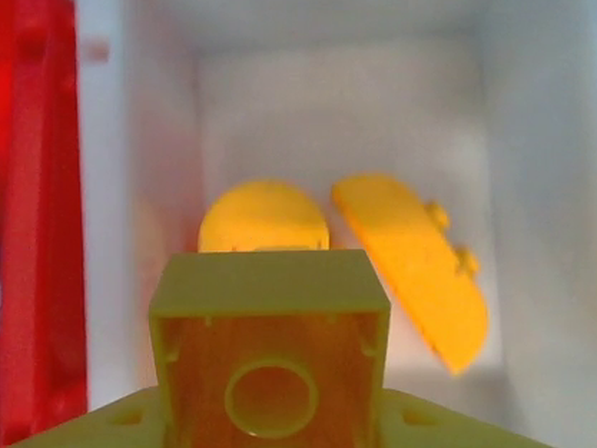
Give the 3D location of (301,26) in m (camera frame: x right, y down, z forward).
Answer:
(0.001, -0.061, 0.172)

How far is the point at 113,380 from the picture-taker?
12.0 centimetres

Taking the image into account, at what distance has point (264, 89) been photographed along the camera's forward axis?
19.9 centimetres

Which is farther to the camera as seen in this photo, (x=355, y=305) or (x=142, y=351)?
(x=142, y=351)

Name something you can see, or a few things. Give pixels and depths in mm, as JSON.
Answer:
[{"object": "white bin", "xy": [550, 33], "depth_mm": 131}, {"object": "orange-yellow brick", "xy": [271, 362], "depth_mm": 75}]

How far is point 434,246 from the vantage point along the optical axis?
160 mm

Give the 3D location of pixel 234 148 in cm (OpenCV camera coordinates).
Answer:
(-2.3, -2.7, 19.9)

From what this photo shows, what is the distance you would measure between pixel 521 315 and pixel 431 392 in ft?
0.140

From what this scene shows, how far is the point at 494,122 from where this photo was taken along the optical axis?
181 mm

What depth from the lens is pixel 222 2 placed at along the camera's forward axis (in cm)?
15.1

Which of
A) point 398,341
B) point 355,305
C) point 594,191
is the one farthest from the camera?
point 398,341

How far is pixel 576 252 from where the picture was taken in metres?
0.129

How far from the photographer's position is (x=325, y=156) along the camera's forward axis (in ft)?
0.646

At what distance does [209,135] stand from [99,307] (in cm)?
9.4

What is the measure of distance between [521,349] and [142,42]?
13.9 centimetres

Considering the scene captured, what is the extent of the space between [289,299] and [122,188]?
0.068 m

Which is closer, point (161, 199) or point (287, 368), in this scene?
point (287, 368)

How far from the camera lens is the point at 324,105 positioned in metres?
0.197
